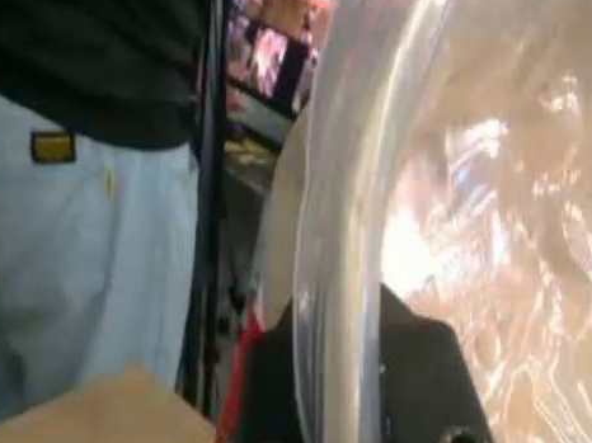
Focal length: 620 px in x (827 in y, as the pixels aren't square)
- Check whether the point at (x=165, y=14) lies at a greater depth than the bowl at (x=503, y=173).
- Yes.
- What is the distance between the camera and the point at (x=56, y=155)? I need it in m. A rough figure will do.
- About 0.75 m.
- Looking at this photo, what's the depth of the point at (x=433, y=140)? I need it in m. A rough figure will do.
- About 0.18 m.
